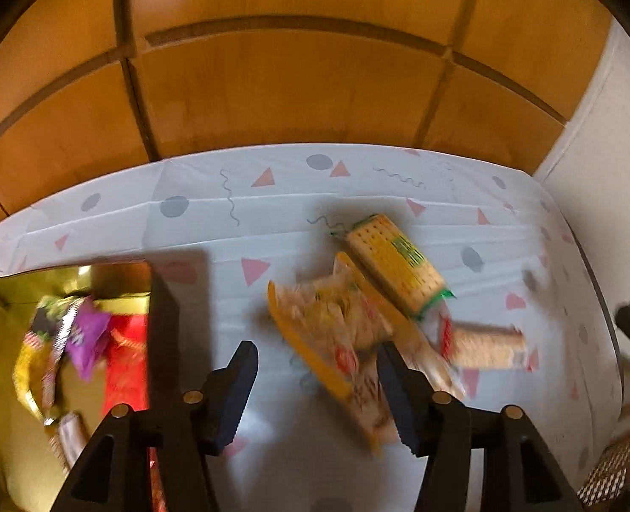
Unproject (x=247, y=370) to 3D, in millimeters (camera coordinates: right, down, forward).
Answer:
(-27, 46, 95)

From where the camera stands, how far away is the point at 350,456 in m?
0.138

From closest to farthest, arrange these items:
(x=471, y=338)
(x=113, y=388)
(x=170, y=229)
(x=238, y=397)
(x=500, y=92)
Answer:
(x=238, y=397)
(x=113, y=388)
(x=471, y=338)
(x=170, y=229)
(x=500, y=92)

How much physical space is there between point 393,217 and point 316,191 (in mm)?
84

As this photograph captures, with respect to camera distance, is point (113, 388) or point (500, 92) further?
point (500, 92)

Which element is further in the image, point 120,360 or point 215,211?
point 215,211

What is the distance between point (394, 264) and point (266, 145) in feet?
0.722

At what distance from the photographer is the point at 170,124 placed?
266 millimetres

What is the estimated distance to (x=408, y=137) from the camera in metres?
0.357

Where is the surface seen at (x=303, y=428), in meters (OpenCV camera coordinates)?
(-0.008, 0.115, 0.148)

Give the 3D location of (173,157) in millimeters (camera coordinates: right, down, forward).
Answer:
(-180, -128, 282)

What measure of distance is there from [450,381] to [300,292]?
0.127m

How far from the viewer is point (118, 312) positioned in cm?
16.4

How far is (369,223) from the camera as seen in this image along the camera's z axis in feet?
0.767

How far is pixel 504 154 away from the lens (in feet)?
1.308

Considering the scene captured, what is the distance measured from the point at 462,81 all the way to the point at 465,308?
1.047ft

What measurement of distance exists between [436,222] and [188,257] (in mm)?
257

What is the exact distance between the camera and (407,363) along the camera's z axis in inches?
6.30

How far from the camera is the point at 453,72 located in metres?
0.260

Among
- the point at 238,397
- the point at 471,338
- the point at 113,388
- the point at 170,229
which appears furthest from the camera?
the point at 170,229

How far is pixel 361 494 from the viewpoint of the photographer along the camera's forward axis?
4.78 inches

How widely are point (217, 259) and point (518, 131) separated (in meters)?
0.556

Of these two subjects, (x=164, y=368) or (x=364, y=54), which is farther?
(x=364, y=54)
